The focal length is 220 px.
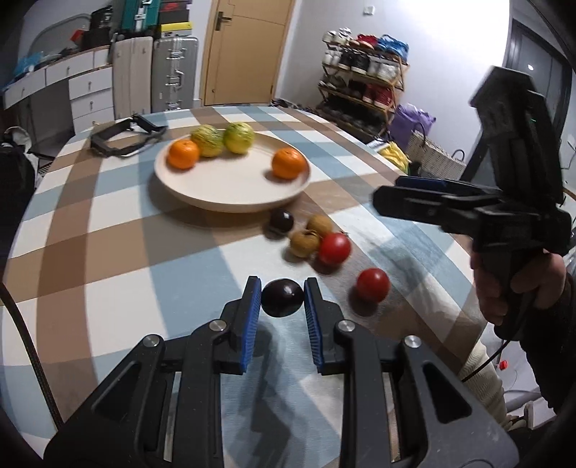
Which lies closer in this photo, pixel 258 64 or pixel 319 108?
pixel 319 108

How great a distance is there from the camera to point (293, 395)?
111 mm

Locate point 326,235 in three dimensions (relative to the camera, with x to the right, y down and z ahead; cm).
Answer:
(4.1, 0.9, 20.1)

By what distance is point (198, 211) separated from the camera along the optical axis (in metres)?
0.217

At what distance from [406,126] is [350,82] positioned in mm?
666

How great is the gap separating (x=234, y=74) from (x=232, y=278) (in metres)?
2.450

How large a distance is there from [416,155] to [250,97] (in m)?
2.012

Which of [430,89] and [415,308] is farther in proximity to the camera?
[430,89]

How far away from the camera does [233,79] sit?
1956 mm

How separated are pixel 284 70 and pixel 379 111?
1486 millimetres

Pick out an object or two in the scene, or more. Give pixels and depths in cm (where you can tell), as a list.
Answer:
- plate (216, 196)
- dark plum (282, 298): 11.6 cm

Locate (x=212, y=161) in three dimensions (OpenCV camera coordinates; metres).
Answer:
(-0.096, -0.088, 0.286)

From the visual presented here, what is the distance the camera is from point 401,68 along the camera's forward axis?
3.545 feet

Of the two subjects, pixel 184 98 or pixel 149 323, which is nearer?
pixel 149 323

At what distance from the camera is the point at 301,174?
28.2cm

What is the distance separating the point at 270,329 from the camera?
0.475ft

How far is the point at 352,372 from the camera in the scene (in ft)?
0.177

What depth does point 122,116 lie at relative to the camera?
1170mm
